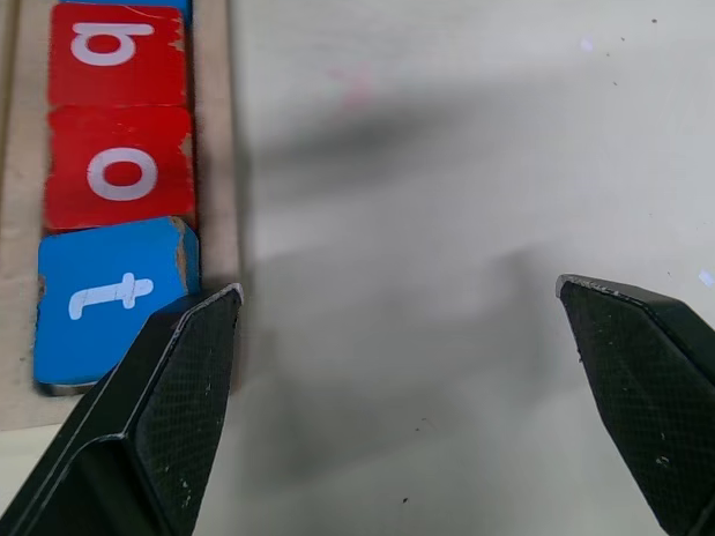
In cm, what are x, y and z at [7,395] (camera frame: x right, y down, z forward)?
(-7.5, 2.7, 9.4)

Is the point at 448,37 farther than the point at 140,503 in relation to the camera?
Yes

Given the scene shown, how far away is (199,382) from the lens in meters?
0.07

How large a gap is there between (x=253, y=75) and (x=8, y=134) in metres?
0.07

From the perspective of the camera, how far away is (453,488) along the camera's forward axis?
0.12 m

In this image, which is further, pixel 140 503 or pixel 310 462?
pixel 310 462

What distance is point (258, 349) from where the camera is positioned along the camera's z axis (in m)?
0.12

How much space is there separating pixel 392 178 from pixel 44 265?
99 mm

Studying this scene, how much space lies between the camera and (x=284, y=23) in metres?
0.15

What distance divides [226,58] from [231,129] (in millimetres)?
24

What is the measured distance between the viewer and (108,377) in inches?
2.46

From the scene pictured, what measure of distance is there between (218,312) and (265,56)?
10.0 cm

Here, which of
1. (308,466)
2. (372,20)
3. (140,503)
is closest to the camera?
(140,503)

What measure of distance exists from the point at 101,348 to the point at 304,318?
0.170 feet

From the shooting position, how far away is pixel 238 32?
0.478ft

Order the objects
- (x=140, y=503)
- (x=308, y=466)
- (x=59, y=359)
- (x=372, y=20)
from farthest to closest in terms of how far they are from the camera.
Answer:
(x=372, y=20), (x=308, y=466), (x=59, y=359), (x=140, y=503)

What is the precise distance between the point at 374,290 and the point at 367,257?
0.01m

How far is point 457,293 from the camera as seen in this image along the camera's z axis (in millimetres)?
141

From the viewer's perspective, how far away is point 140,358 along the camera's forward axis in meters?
0.07

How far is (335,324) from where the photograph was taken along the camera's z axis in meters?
0.13

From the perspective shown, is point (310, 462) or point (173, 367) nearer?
point (173, 367)

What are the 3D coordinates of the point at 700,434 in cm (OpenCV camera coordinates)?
(4.8, 2.3, 6.4)

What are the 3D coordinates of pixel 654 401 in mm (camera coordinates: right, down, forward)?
(47, 21, 73)
